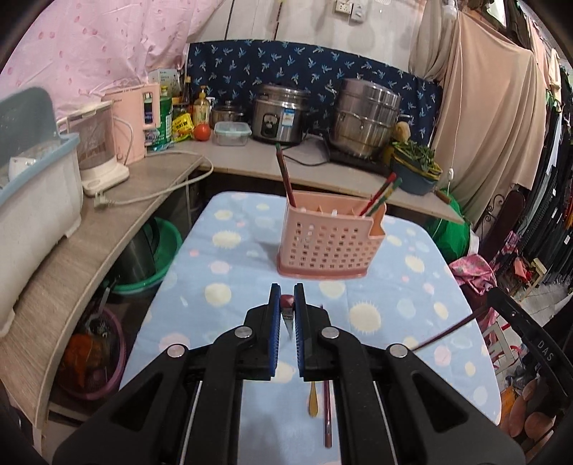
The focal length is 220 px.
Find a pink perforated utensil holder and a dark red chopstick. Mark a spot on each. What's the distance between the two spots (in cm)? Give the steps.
Pink perforated utensil holder: pixel (325, 243), depth: about 35.7 cm
Dark red chopstick: pixel (376, 196), depth: about 34.3 cm
Offset across the image: about 11.7 cm
Depth offset = 35.7 - 34.3 = 1.4 cm
Straight-line distance = sqrt(offset across the image^2 + depth offset^2) = sqrt(11.7^2 + 1.4^2) = 11.8 cm
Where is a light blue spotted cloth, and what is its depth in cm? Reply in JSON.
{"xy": [221, 273], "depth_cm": 38.0}
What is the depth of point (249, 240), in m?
0.466
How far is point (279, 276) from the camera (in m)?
0.398
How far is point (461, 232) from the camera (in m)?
0.859
